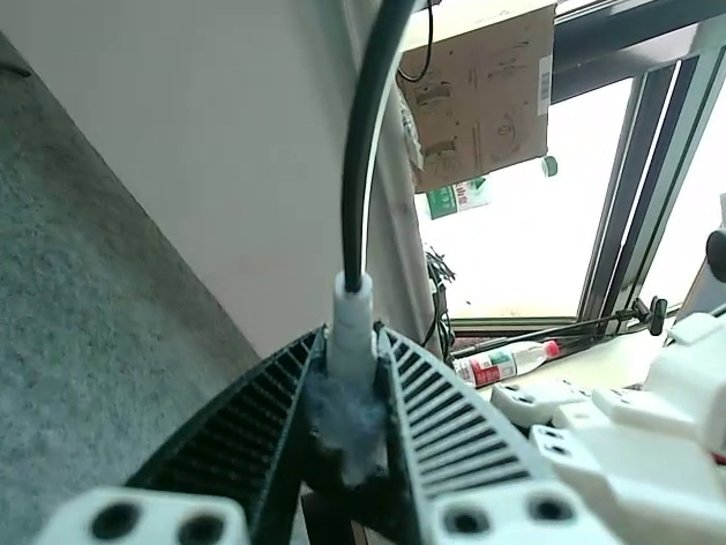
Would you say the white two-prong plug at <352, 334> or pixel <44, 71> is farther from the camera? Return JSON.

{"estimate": "pixel <44, 71>"}

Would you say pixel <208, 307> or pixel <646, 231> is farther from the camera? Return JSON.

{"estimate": "pixel <646, 231>"}

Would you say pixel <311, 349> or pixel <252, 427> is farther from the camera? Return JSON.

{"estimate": "pixel <311, 349>"}

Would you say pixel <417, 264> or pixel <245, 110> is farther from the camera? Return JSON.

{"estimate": "pixel <417, 264>"}

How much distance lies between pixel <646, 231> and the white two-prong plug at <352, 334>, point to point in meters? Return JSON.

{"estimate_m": 1.832}

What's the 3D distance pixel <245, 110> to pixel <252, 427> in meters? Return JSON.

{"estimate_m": 0.420}

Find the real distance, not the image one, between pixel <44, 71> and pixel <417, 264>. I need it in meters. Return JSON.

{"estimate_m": 0.440}

